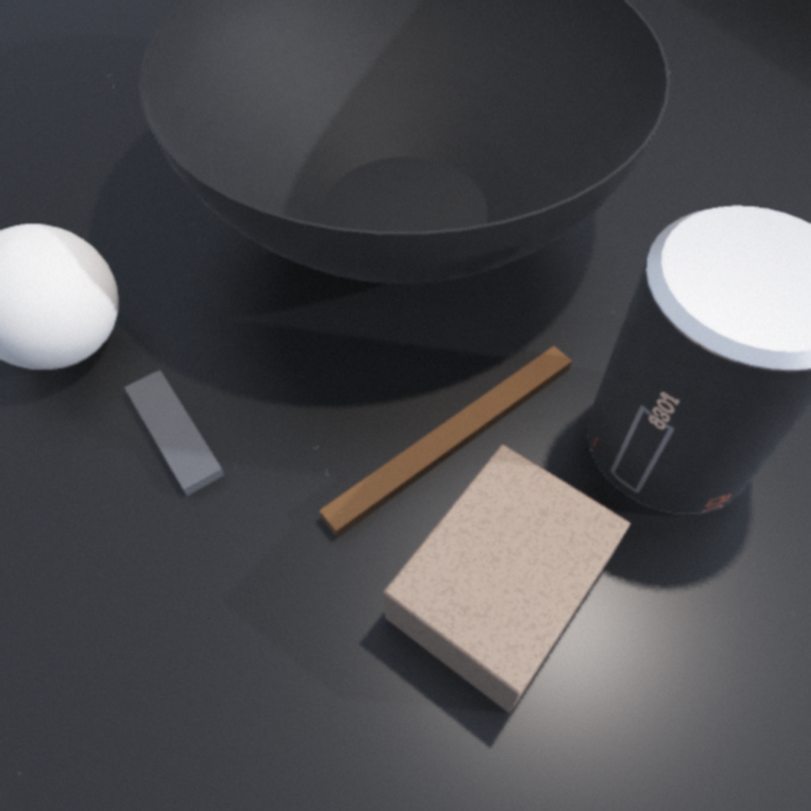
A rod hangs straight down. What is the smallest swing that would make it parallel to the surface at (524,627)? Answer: about 90°
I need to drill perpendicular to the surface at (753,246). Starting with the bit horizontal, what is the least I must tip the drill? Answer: about 90°
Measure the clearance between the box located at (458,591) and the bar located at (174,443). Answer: about 3.8 inches
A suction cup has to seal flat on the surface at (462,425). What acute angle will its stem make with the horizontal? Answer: about 90°
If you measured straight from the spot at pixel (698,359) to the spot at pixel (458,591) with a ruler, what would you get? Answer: about 4.5 inches
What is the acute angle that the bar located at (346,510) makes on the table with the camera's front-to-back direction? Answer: about 51°
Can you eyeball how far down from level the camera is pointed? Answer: about 56°
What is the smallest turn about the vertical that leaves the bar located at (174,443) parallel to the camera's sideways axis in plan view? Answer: about 55°
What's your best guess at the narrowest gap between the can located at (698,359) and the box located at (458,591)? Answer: about 1.0 inches
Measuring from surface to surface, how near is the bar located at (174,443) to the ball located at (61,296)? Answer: about 0.9 inches
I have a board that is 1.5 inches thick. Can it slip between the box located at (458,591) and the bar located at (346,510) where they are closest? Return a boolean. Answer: false
